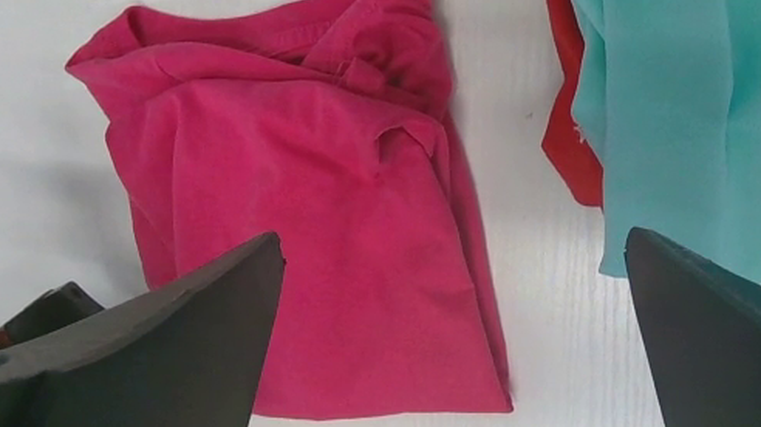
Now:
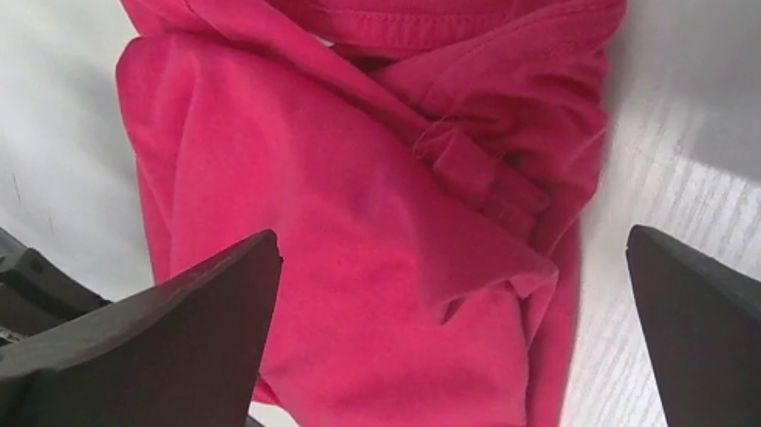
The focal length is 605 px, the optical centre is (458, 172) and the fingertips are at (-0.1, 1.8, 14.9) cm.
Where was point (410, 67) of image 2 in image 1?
[316, 48]
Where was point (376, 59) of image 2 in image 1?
[294, 59]
